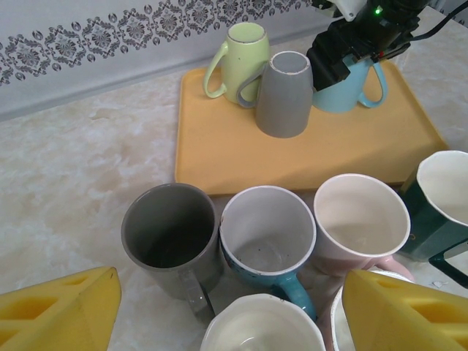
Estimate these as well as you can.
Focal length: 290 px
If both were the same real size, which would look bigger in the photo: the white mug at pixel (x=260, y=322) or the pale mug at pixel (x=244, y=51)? the white mug
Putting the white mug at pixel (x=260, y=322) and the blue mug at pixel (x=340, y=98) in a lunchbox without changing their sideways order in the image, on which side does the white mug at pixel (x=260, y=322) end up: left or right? left
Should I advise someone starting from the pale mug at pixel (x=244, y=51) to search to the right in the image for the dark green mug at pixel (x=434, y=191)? yes
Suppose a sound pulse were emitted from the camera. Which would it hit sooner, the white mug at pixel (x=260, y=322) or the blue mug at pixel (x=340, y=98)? the white mug
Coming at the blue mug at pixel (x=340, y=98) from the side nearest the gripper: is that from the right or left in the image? left
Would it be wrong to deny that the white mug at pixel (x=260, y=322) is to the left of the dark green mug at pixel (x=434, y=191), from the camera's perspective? yes
